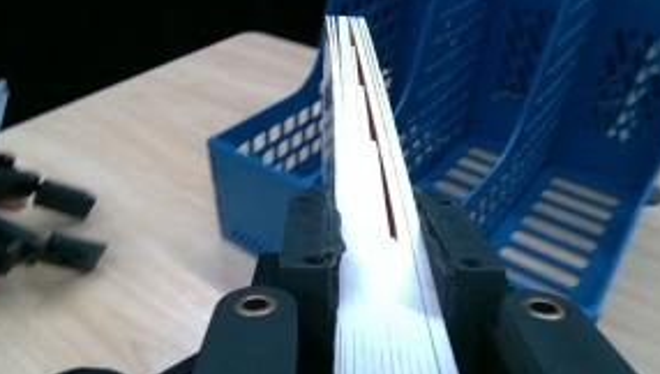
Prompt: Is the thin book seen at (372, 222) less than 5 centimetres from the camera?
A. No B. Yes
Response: A.

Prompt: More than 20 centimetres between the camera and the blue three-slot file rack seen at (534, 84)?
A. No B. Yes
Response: B.

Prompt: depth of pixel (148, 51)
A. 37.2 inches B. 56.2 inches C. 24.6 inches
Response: B.

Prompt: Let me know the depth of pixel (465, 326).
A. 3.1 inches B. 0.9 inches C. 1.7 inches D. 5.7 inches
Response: A.

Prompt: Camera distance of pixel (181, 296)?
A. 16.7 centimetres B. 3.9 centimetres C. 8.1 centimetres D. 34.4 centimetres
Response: D.

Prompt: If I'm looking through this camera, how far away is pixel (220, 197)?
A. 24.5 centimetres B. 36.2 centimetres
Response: B.

